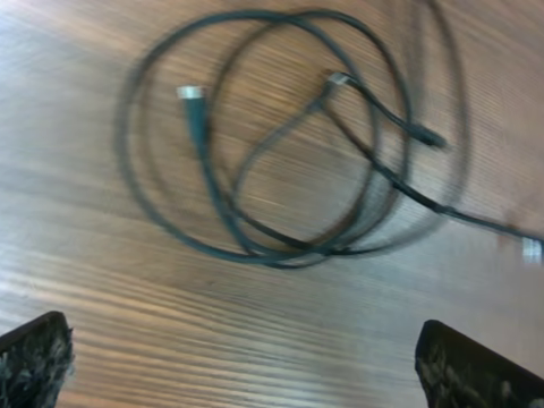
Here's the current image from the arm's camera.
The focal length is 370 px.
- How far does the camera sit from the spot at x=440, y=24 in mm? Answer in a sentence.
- The camera is 242 mm from the spot at x=440, y=24.
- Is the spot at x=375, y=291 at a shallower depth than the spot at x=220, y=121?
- no
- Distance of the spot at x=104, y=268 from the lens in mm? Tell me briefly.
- 220 mm.
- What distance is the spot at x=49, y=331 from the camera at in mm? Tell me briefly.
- Approximately 82 mm.
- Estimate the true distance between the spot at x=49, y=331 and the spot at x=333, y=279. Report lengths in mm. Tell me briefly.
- About 214 mm, straight-line.
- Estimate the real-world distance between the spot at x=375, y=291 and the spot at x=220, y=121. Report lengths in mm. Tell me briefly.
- About 174 mm, straight-line.
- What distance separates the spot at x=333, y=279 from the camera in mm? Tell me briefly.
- Maybe 271 mm.
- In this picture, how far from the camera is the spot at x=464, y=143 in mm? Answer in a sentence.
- It's roughly 273 mm from the lens.
